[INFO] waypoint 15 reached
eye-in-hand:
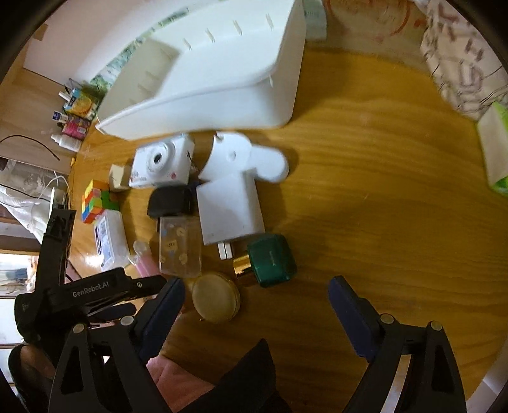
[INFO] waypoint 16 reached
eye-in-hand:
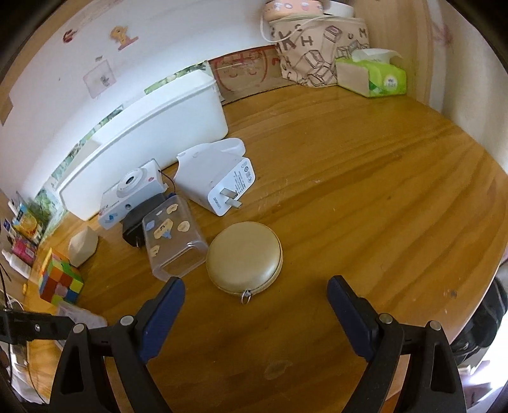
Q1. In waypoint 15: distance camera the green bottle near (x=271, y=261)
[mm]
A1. 140 millimetres.

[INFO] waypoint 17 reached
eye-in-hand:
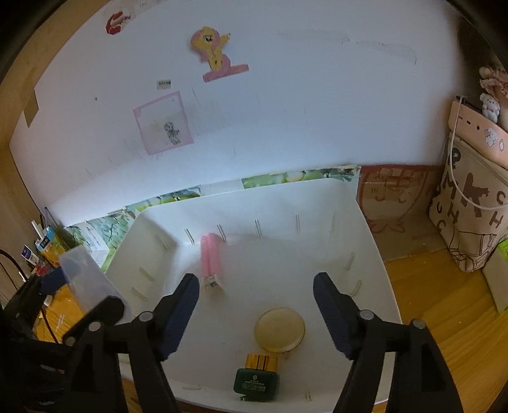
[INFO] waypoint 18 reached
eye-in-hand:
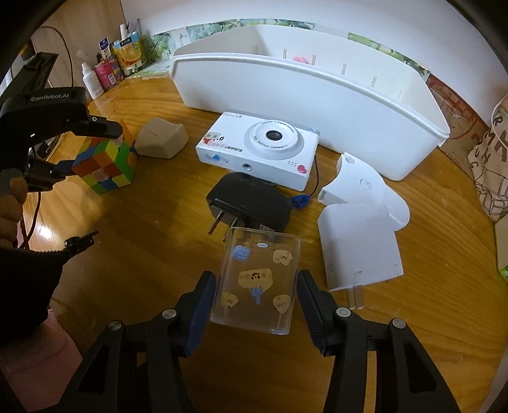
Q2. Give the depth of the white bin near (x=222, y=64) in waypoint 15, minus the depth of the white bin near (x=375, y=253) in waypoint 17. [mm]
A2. 82 millimetres.

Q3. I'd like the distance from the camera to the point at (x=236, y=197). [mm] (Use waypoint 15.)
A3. 162 millimetres.

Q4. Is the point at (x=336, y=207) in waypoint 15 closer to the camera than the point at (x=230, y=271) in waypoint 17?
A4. Yes.

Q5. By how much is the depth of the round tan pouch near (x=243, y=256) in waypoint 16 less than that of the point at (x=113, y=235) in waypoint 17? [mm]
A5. 214 millimetres.

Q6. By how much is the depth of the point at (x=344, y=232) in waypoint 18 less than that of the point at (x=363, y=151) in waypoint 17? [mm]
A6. 96 millimetres.

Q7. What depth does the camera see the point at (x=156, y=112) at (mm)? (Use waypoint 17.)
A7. 188 millimetres.

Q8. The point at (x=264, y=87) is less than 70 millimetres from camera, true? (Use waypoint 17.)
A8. No.

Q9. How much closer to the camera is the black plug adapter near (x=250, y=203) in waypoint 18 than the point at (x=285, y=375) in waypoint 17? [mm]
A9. 24 millimetres.

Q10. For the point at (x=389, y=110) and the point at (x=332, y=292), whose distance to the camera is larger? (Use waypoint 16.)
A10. The point at (x=389, y=110).

